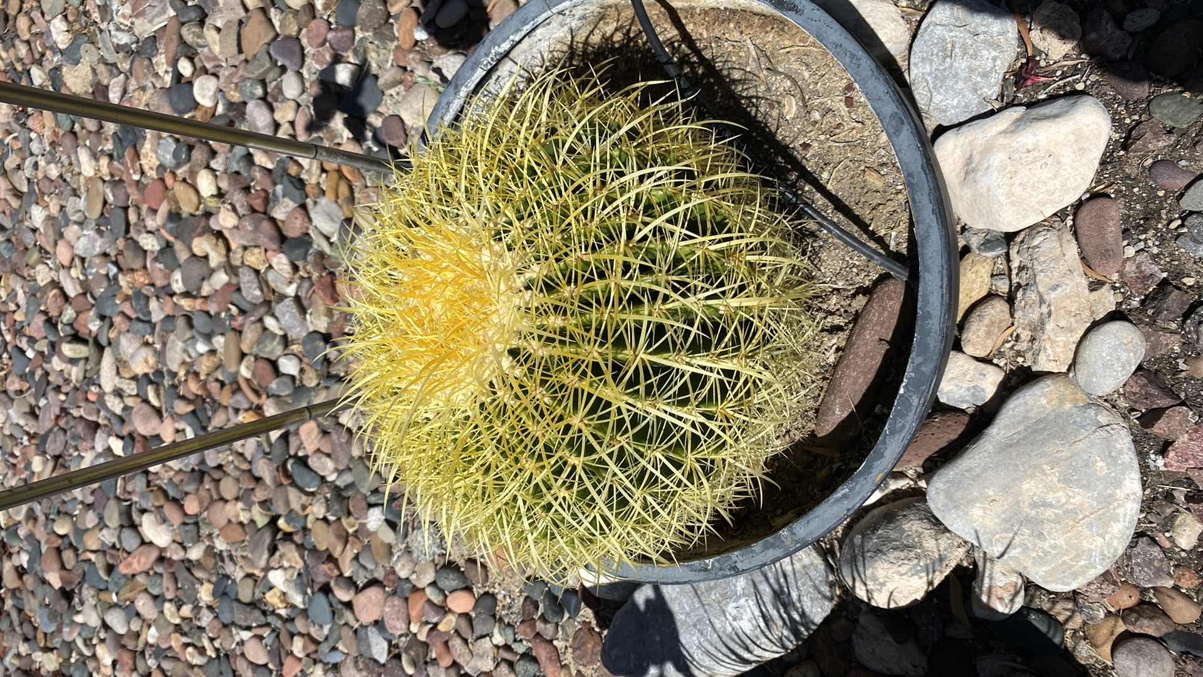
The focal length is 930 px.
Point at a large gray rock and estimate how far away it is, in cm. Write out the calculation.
Position in the image: (720, 620)
Opposite edges: (601, 654), (833, 589)
Size in the image = √((833 - 601)² + (654 - 589)²) = 241 px
Real size ≈ 18.3 cm
Distance from the camera = focal length × real size / size in the image = 930 × 18.3 / 241 = 70.6 cm
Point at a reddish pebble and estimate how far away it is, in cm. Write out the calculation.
Position in the image: (860, 365)
Opposite edges: (829, 440), (895, 279)
Size in the image = √((895 - 829)² + (440 - 279)²) = 174 px
Real size ≈ 11.3 cm
Distance from the camera = focal length × real size / size in the image = 930 × 11.3 / 174 = 60.4 cm
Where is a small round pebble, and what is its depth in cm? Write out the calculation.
Position in the image: (1108, 356)
Opposite edges: (1082, 388), (1135, 325)
Size in the image = √((1135 - 1082)² + (388 - 325)²) = 82 px
Real size ≈ 5.1 cm
Distance from the camera = focal length × real size / size in the image = 930 × 5.1 / 82 = 57.8 cm
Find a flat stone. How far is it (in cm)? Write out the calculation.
Position in the image: (1046, 486)
Opposite edges: (959, 534), (1130, 437)
Size in the image = √((1130 - 959)² + (534 - 437)²) = 197 px
Real size ≈ 12.4 cm
Distance from the camera = focal length × real size / size in the image = 930 × 12.4 / 197 = 58.5 cm
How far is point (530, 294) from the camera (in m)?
0.482
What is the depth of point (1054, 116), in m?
0.576
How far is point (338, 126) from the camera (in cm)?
88.3
